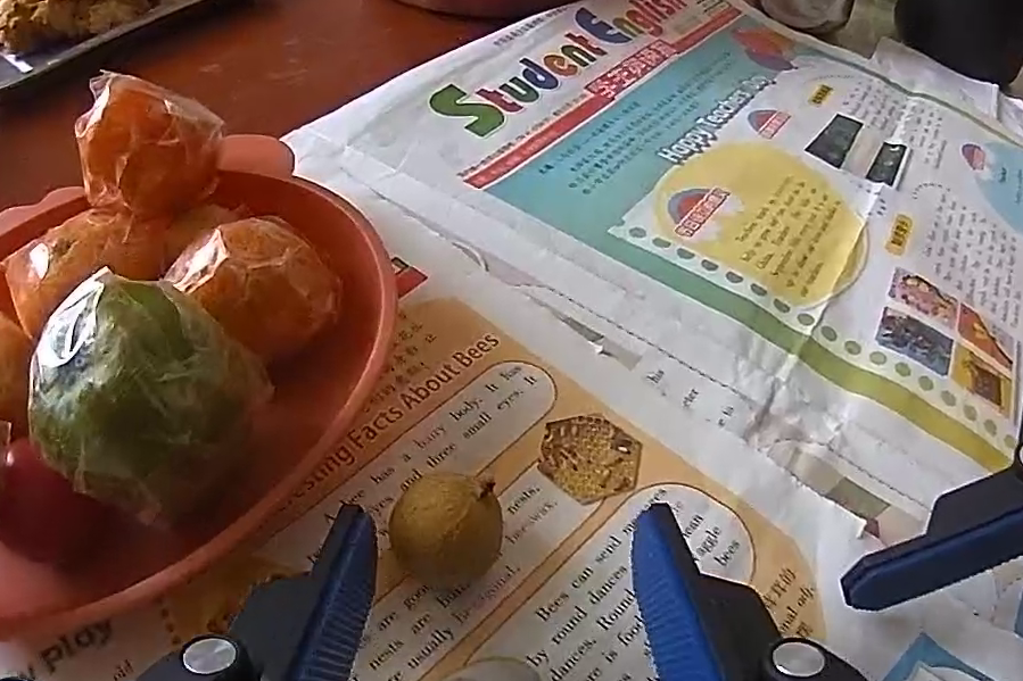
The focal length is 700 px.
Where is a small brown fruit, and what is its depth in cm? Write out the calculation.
Pixel: (446, 516)
Opposite edges: (445, 473), (445, 589)
Size in pixels = 589 − 473 = 116 px
Real size ≈ 2.3 cm
Distance = focal length × real size / size in pixels = 700 × 2.3 / 116 = 13.9 cm
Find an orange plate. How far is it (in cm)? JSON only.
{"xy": [3, 598], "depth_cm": 11.5}
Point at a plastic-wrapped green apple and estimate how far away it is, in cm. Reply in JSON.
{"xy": [143, 398], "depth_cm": 10.7}
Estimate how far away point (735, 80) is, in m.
0.304
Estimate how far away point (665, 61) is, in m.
0.302
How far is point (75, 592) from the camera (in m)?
0.124
